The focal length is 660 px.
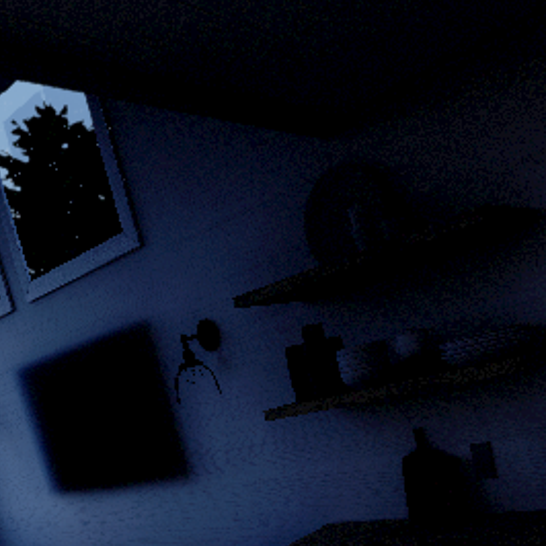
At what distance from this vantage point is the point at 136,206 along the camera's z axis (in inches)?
138

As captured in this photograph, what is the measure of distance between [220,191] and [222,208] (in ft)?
0.22

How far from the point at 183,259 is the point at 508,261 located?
164cm

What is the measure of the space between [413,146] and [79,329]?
2.34 m

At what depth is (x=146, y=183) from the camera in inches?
135

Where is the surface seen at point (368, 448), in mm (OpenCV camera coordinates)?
(378, 704, 2577)

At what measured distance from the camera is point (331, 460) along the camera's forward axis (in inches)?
107

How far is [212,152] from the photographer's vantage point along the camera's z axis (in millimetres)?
3096

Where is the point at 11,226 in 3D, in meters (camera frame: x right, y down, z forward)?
(-1.43, -0.21, 4.29)

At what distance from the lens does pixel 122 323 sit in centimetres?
367

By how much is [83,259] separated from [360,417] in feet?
6.18

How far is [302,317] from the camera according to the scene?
2.79 meters

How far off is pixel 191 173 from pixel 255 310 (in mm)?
676

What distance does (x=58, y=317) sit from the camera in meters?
4.09

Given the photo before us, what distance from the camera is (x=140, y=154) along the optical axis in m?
3.44

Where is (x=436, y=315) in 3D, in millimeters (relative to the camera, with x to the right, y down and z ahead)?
(585, 146, 2331)

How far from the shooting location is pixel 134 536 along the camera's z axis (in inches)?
150
